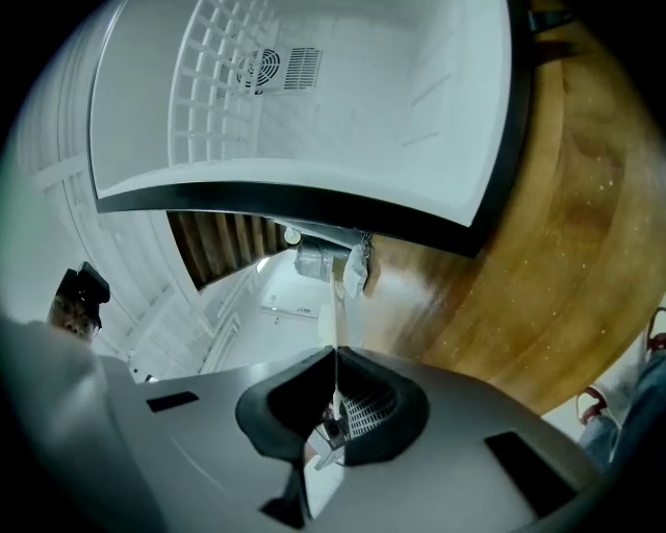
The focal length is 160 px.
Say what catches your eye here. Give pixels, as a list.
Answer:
- plate [335,311]

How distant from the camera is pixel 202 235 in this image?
95.85 inches

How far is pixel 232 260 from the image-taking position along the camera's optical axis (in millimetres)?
3233

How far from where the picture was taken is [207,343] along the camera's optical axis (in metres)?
2.991

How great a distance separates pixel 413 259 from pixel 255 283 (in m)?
5.520

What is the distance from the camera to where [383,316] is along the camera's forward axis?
1.105 ft

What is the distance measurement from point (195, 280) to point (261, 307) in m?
2.283

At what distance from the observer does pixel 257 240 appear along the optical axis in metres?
3.574

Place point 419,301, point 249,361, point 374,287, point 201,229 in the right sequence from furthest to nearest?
point 249,361, point 201,229, point 374,287, point 419,301

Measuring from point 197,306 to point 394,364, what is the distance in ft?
12.629

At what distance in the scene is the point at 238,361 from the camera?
3.314 meters

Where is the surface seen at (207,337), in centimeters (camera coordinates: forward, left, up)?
(298.4, 304.1, -163.8)

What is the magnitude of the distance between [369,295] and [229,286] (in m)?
4.375

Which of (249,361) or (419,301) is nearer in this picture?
(419,301)

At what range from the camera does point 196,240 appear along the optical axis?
2433mm

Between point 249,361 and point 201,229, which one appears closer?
point 201,229

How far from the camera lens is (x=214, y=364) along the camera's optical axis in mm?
2812

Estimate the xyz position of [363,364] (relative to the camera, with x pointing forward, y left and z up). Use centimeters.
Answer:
(7.7, -1.6, -5.2)
